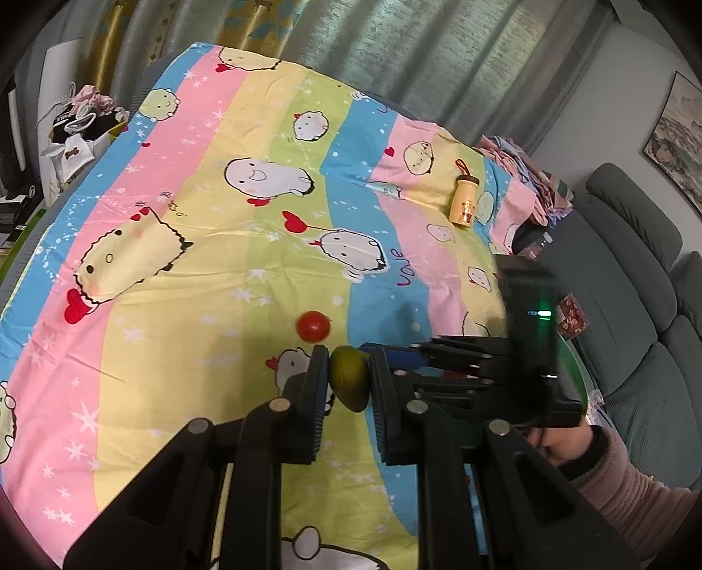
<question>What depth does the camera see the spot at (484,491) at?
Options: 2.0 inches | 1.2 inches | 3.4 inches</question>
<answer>2.0 inches</answer>
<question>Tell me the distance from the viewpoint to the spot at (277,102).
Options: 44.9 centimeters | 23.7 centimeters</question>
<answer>44.9 centimeters</answer>
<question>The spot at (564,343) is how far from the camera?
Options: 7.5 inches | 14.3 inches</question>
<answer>14.3 inches</answer>
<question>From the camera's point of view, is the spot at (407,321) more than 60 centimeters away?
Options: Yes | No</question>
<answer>No</answer>
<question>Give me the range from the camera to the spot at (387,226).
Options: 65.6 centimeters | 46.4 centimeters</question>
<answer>46.4 centimeters</answer>
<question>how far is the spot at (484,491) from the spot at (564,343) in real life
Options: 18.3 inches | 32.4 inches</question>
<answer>18.3 inches</answer>
